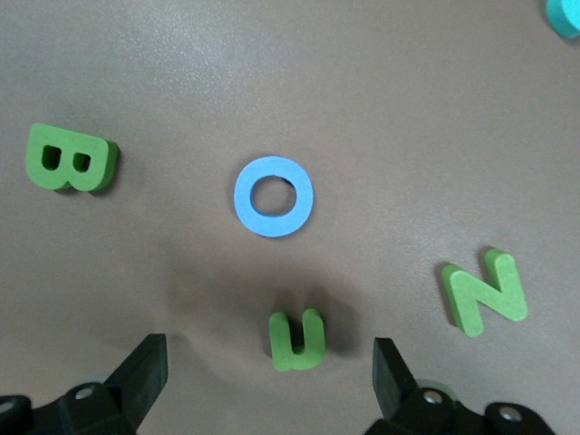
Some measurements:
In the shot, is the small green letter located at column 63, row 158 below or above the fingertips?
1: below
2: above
2
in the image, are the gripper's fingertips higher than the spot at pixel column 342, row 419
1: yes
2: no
1
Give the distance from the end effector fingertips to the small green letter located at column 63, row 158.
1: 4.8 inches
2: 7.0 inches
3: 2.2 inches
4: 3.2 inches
1
